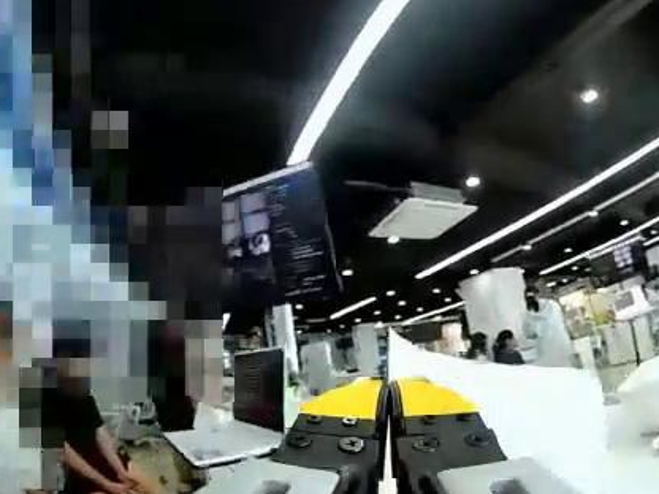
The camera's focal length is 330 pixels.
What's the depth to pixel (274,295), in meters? 0.869 meters
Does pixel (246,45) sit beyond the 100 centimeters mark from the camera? yes
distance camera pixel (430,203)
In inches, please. 123.0 inches
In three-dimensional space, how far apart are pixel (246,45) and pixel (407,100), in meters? 1.299 meters
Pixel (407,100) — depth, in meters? 2.369 meters
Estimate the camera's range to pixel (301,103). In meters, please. 2.361 meters
